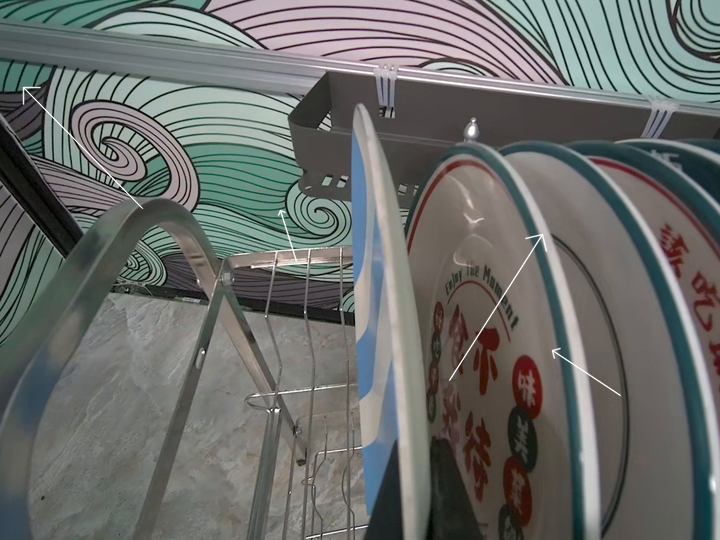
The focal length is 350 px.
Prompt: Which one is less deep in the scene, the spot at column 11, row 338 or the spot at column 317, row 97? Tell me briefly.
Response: The spot at column 11, row 338, I think.

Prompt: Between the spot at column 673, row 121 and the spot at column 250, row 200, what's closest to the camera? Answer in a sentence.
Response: The spot at column 673, row 121 is closer to the camera.

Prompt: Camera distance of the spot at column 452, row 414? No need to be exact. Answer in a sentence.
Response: The camera is 6 in from the spot at column 452, row 414.

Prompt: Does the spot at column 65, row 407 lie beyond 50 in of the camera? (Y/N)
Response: N

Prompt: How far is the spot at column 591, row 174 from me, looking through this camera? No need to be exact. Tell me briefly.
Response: Depth: 4 in.

